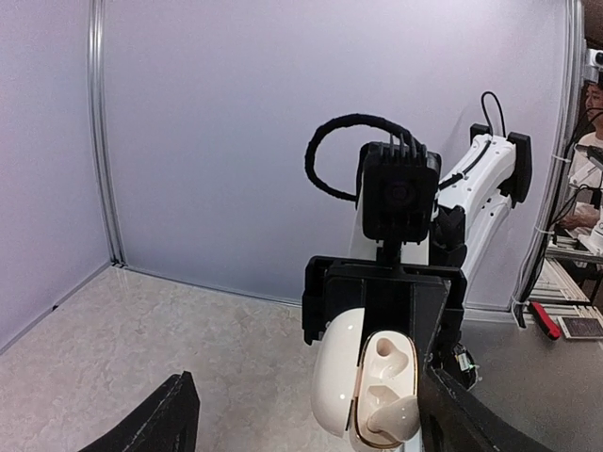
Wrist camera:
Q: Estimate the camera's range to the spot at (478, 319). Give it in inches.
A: 24.6 inches
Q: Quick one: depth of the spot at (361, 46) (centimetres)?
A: 52.8 centimetres
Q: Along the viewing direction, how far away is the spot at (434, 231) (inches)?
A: 11.9 inches
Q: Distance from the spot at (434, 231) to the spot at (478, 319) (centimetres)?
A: 45.0 centimetres
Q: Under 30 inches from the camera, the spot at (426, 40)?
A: yes
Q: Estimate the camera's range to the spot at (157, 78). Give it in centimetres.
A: 62.8 centimetres
